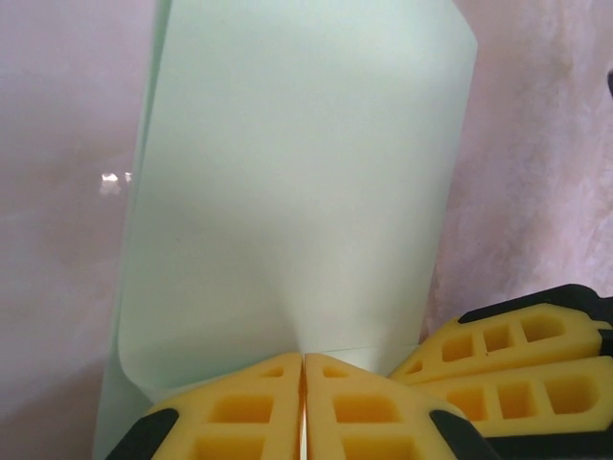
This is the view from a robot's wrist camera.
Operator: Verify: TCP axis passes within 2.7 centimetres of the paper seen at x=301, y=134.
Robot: No.
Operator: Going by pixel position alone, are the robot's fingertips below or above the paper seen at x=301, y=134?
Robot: Below.
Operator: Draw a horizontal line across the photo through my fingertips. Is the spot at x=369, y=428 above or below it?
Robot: Below.
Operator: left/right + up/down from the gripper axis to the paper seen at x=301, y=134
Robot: Left by 0.1 centimetres, up by 5.5 centimetres.
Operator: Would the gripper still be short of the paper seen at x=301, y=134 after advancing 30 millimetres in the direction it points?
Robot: No.
